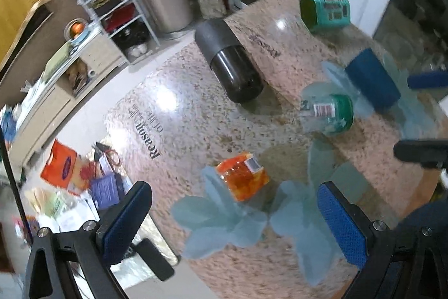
[request] Width across the orange packet @ (245, 177), please.
[reply] 5.1 centimeters
